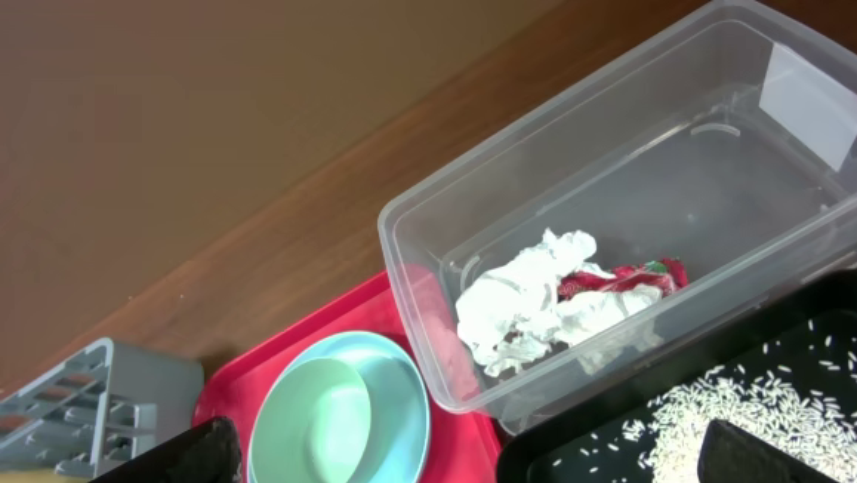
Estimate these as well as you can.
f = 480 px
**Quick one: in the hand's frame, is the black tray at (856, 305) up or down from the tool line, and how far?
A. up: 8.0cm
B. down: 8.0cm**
B

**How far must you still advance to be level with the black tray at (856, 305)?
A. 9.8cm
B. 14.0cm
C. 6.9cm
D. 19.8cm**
D

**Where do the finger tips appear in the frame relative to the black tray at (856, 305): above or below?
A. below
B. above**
A

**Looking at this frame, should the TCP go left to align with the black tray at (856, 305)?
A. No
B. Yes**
A

